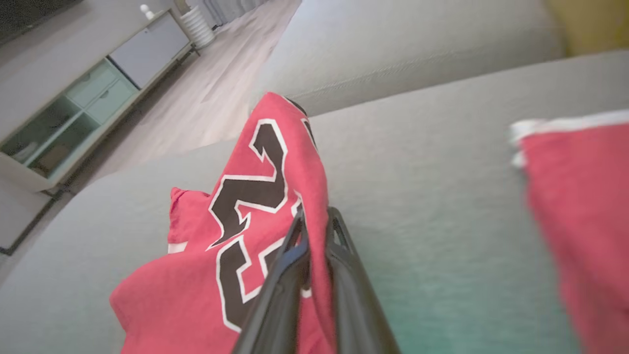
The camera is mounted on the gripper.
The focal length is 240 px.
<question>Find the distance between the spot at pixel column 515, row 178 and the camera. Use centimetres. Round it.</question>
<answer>Around 15 cm.</answer>
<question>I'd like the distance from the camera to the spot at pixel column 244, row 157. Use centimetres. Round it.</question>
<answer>Around 13 cm.</answer>
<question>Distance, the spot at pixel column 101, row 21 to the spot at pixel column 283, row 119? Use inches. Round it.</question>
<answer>Around 119 in.</answer>
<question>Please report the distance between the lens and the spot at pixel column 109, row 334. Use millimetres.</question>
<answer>Around 208 mm.</answer>
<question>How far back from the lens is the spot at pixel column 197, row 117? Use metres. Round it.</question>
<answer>Around 1.53 m.</answer>
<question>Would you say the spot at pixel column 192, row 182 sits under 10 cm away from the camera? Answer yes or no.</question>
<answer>No.</answer>
